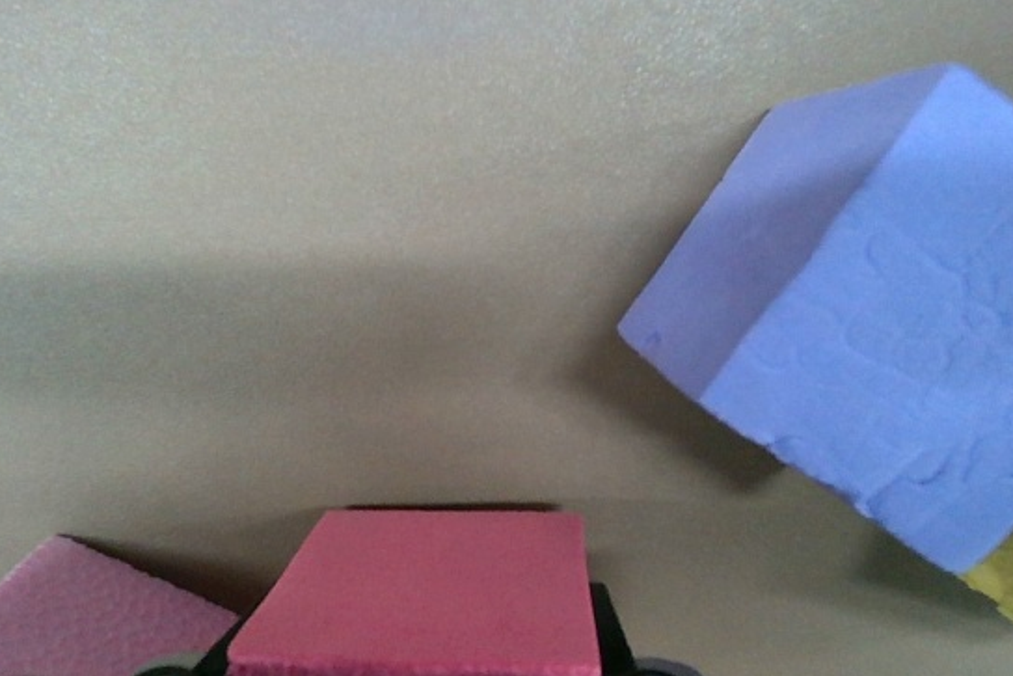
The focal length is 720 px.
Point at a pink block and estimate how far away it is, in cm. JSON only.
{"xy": [416, 663], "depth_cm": 11.2}
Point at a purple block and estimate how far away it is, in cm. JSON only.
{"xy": [859, 304], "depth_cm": 10.6}
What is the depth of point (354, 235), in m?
0.160
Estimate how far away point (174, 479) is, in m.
0.173
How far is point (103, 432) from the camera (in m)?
0.170
